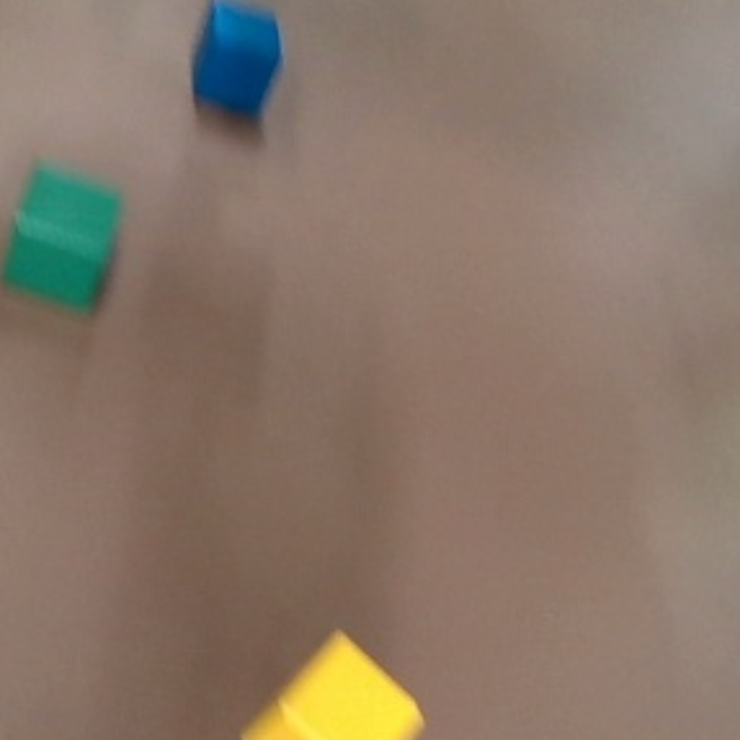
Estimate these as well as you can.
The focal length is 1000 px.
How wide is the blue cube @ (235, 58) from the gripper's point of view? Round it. 5 cm
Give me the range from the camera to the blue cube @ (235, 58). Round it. 66 cm
